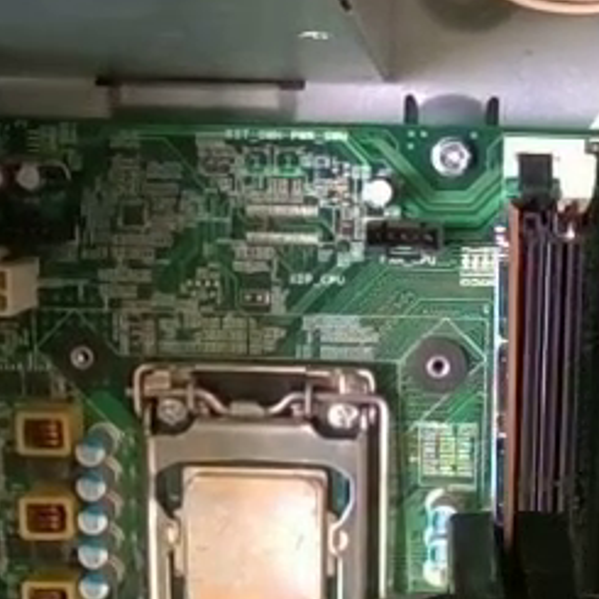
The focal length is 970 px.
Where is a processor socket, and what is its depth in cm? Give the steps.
Location: (270, 460)
Opposite edges: (150, 511), (387, 495)
Size in the image = √((387 − 150)² + (511 − 495)²) = 238 px
Actual size ≈ 5.0 cm
Distance = focal length × actual size ÷ size in the image = 970 × 5.0 ÷ 238 = 20.4 cm
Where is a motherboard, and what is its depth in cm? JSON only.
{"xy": [30, 404], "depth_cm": 20.1}
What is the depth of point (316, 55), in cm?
15.2
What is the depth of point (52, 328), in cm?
20.2
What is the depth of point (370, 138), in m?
0.197
